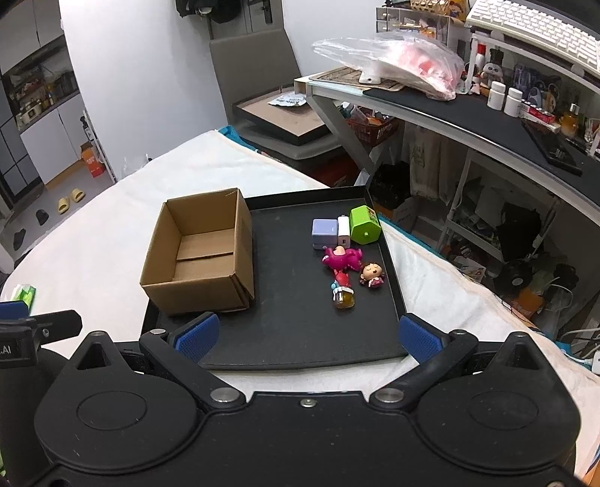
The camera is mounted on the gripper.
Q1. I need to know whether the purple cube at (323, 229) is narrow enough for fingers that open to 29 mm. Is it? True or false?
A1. false

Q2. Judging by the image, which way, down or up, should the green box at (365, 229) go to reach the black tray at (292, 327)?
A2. down

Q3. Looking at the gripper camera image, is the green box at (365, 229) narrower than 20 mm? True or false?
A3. false

